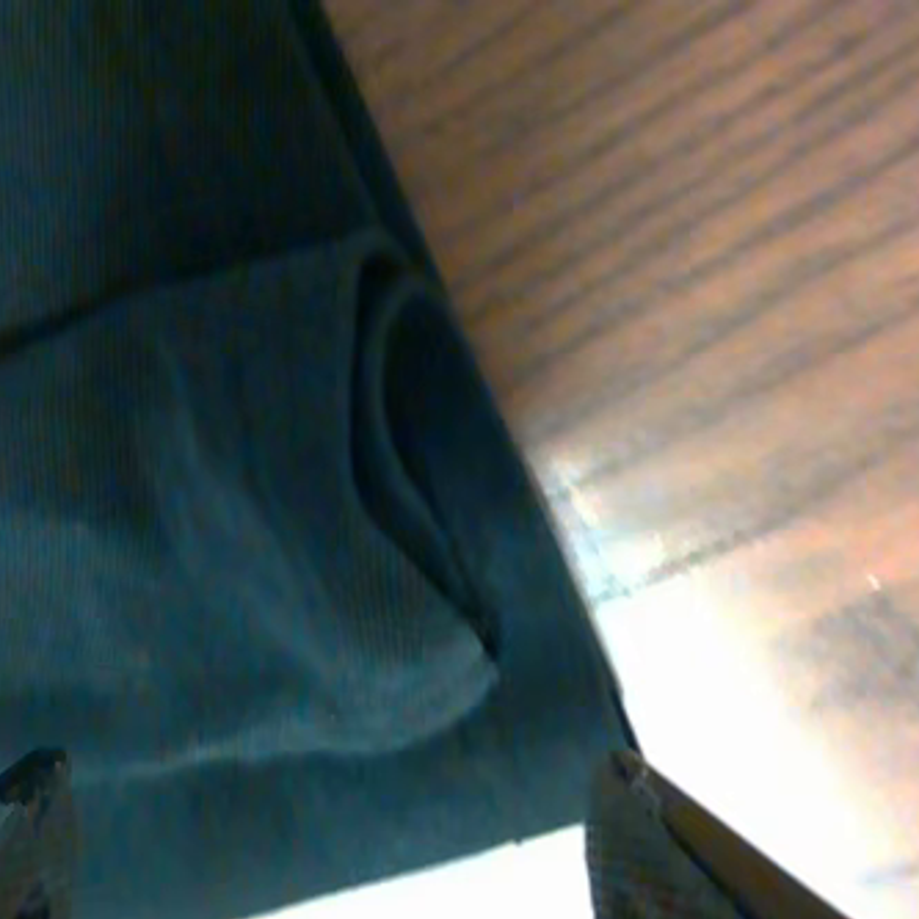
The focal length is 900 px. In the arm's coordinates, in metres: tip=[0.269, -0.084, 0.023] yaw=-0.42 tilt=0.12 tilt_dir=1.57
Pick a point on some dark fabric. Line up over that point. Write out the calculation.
Dark fabric: at (125, 525)
Where the gripper would land: (338, 681)
Offset right in the image ≈ -0.029 m
Offset up in the image ≈ 0.019 m
Image right, in the arm's axes = (cos(yaw), sin(yaw)) = (cos(-0.42), sin(-0.42)) = (0.913, -0.408)
Image up, in the arm's axes = (-sin(yaw), cos(yaw)) = (0.408, 0.913)
Move = offset right × image right + offset up × image up = -0.029 × (0.913, -0.408) + 0.019 × (0.408, 0.913) = (-0.019, 0.029) m
Target = tip + move = (0.269, -0.084) + (-0.019, 0.029) = (0.250, -0.055) m
Distance to move = √((-0.019)² + 0.029²) = 0.035 m
Lined up to begin with (within 0.02 m)? 0.035 ≥ 0.02, so no
